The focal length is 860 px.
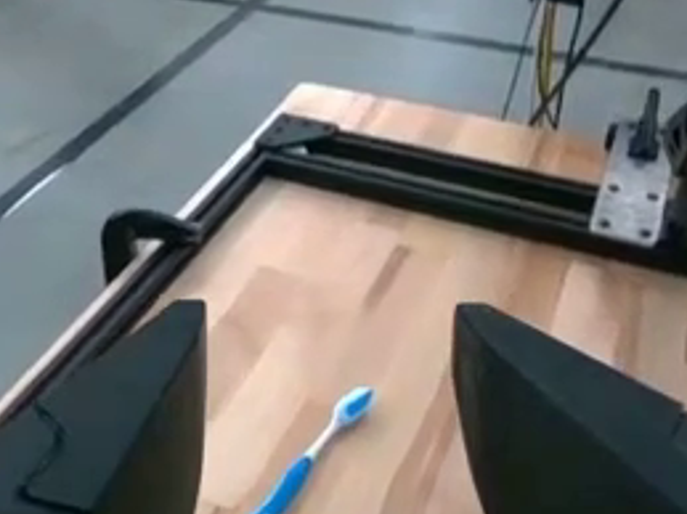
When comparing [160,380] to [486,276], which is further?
[486,276]

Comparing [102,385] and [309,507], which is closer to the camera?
[102,385]

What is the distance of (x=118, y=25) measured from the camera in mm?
3021

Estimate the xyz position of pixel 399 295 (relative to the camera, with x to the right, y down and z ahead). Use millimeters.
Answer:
(39, 28, 656)

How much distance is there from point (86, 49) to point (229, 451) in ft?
8.61

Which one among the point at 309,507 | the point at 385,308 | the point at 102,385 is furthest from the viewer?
the point at 385,308

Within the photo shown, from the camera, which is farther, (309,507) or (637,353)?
(637,353)

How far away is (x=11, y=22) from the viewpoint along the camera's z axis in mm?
3022

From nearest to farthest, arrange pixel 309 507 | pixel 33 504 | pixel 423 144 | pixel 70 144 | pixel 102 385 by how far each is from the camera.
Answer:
pixel 33 504 → pixel 102 385 → pixel 309 507 → pixel 423 144 → pixel 70 144

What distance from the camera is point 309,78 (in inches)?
107.54

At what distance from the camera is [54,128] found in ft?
8.06

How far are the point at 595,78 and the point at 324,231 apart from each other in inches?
88.59

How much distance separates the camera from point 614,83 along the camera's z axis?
273.2 centimetres

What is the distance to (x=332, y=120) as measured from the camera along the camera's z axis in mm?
836

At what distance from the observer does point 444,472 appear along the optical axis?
0.53 meters

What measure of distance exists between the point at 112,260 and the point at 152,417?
0.63m

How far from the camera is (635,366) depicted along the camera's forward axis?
60.7cm

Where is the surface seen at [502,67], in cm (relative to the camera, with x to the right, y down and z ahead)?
(50.9, -62.0, 281.9)

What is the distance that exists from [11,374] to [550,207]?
131.1 centimetres

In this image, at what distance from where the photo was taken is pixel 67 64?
9.138 feet

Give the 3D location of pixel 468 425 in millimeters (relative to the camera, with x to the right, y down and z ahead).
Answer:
(14, 19, 104)

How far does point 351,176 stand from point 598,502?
683 mm

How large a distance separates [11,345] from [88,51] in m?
1.44
